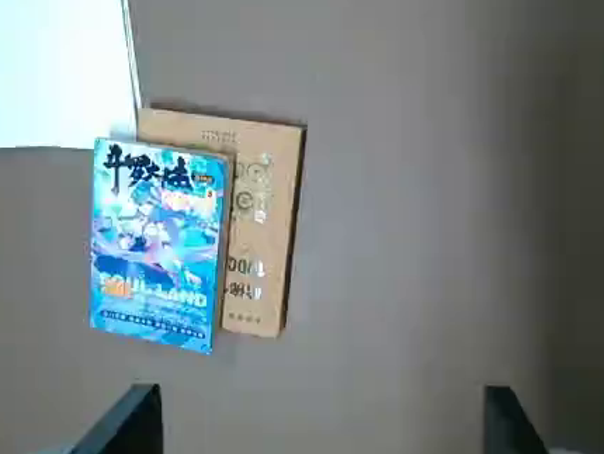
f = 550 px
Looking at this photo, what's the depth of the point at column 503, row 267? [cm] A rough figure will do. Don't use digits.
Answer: Fifty-six centimetres
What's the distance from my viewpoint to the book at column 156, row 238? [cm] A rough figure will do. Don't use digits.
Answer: Fifty-eight centimetres
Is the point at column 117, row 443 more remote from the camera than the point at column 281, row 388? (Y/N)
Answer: N
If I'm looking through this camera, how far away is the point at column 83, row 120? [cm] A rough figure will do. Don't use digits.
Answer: Sixty-one centimetres
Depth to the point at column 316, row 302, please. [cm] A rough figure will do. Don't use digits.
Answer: Sixty centimetres
